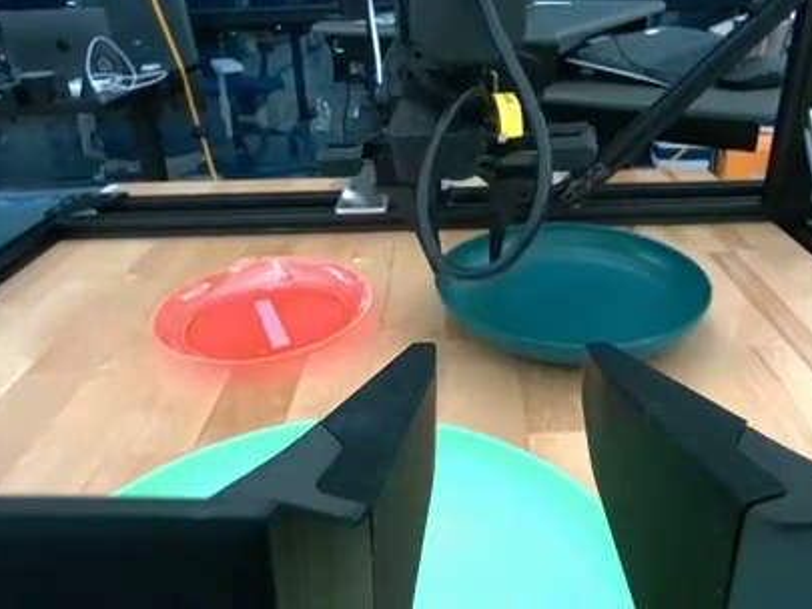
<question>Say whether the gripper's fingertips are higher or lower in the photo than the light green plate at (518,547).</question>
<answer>higher</answer>
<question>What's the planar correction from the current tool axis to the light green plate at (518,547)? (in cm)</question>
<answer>right: 2.0 centimeters / down: 16.0 centimeters</answer>
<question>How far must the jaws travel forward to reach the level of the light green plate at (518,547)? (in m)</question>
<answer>0.125 meters</answer>
